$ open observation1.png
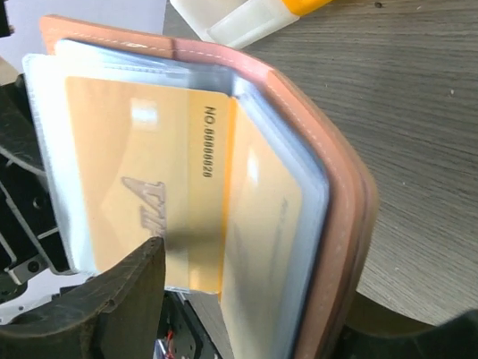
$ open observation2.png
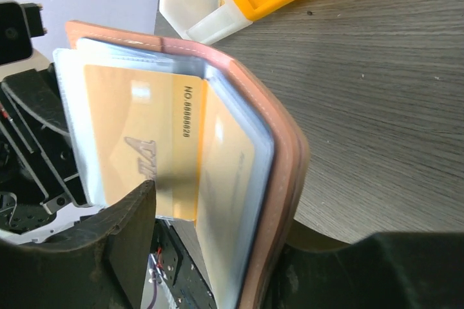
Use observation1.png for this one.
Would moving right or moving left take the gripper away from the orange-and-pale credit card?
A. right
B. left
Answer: A
